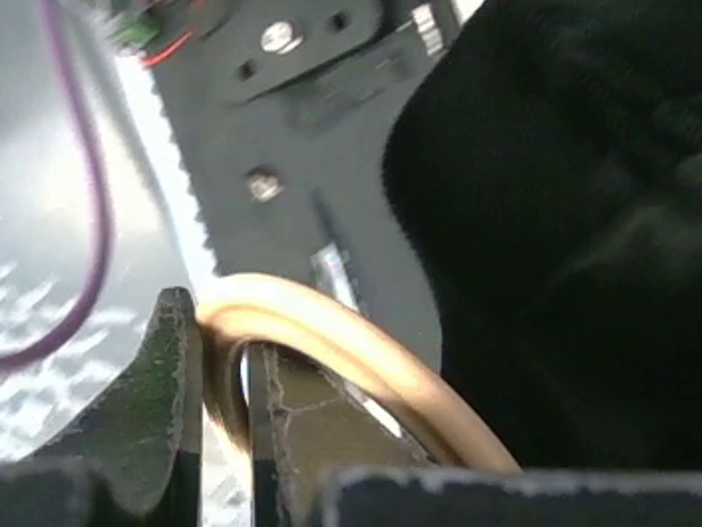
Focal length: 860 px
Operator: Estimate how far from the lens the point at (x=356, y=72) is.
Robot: The camera is 11.1 in from the point at (x=356, y=72).
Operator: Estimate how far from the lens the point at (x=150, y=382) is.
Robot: The camera is 3.9 in from the point at (x=150, y=382).
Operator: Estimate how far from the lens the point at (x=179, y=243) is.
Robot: The camera is 13.2 in from the point at (x=179, y=243).
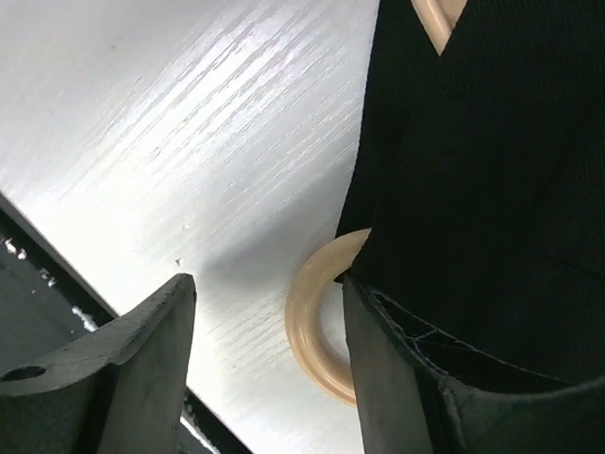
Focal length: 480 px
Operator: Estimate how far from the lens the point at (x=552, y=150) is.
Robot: The camera is 5.2 in from the point at (x=552, y=150).
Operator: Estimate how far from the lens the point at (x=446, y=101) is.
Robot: The camera is 5.2 in from the point at (x=446, y=101).
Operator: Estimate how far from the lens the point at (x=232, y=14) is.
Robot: The camera is 5.3 in from the point at (x=232, y=14).
